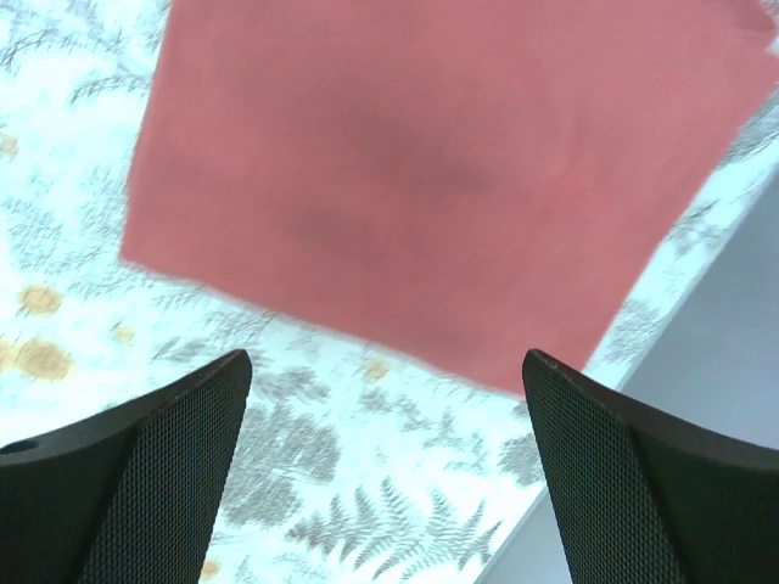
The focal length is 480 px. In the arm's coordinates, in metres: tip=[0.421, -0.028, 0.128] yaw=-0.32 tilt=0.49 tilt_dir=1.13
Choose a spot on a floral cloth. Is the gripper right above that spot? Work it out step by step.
Floral cloth: at (382, 469)
Where the gripper would land: (374, 248)
Offset right in the picture ~ 0.005 m
Offset up in the picture ~ -0.154 m
Picture right, in the arm's axes = (cos(yaw), sin(yaw)) = (cos(-0.32), sin(-0.32)) = (0.949, -0.315)
Picture up, in the arm's axes = (-sin(yaw), cos(yaw)) = (0.315, 0.949)
Move = offset right * picture right + offset up * picture up = 0.005 * (0.949, -0.315) + (-0.154) * (0.315, 0.949) = (-0.044, -0.148) m
Target = tip + move = (0.421, -0.028) + (-0.044, -0.148) = (0.377, -0.176) m
Distance to move = sqrt((-0.044)**2 + (-0.148)**2) = 0.154 m
Lined up (within 0.02 m)? 0.154 >= 0.02, so no
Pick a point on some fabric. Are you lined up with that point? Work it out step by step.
Fabric: at (442, 181)
Where the gripper would land: (374, 248)
Offset right in the picture ~ 0.036 m
Offset up in the picture ~ 0.035 m
Picture right, in the arm's axes = (cos(yaw), sin(yaw)) = (cos(-0.32), sin(-0.32)) = (0.949, -0.315)
Picture up, in the arm's axes = (-sin(yaw), cos(yaw)) = (0.315, 0.949)
Move = offset right * picture right + offset up * picture up = 0.036 * (0.949, -0.315) + 0.035 * (0.315, 0.949) = (0.045, 0.022) m
Target = tip + move = (0.421, -0.028) + (0.045, 0.022) = (0.466, -0.006) m
Distance to move = sqrt(0.045**2 + 0.022**2) = 0.050 m
Lined up (within 0.02 m)? 0.050 >= 0.02, so no
